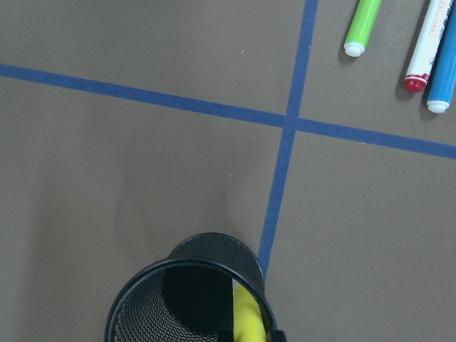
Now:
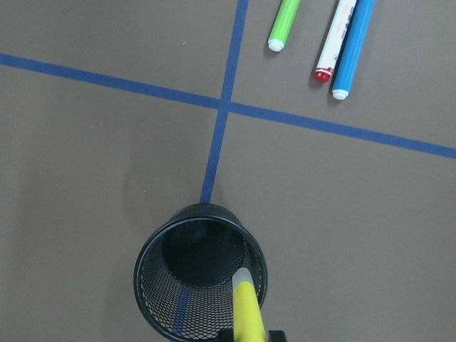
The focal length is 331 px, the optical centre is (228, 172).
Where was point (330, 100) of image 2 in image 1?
[424, 114]
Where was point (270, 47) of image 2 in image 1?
[347, 52]
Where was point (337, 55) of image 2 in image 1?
[433, 58]
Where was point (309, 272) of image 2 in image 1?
[400, 330]
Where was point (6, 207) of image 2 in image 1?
[44, 241]
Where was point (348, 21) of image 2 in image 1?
[446, 17]
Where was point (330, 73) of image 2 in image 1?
[425, 80]
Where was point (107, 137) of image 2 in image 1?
[155, 162]
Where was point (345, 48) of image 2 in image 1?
[442, 50]
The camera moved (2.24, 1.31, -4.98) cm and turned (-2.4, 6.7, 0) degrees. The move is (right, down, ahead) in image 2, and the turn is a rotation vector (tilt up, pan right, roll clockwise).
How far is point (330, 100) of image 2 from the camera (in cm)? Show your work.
In image 1: (424, 114)
Lens distortion: small
Corrected for the turn = (424, 114) rotated by (2.4, -6.7, 0) degrees = (376, 103)
Disparity in x = 376 - 330 = 46 px
Pixels from centre = 376 - 228 = 148 px
Depth = (focal length * move right - pixels from centre * move ahead) / disparity = (331 * 2.24 - 148 * (-4.98)) / 46 = (741.44 - (-737.04)) / 46 = 1478.48 / 46 = 32.1 cm
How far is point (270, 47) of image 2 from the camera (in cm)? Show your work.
In image 1: (347, 52)
Lens distortion: small
Corrected for the turn = (347, 52) rotated by (2.4, -6.7, 0) degrees = (306, 40)
Disparity in x = 306 - 270 = 36 px
Pixels from centre = 306 - 228 = 78 px
Depth = (focal length * move right - pixels from centre * move ahead) / disparity = (331 * 2.24 - 78 * (-4.98)) / 36 = (741.44 - (-388.44)) / 36 = 1129.88 / 36 = 31.4 cm
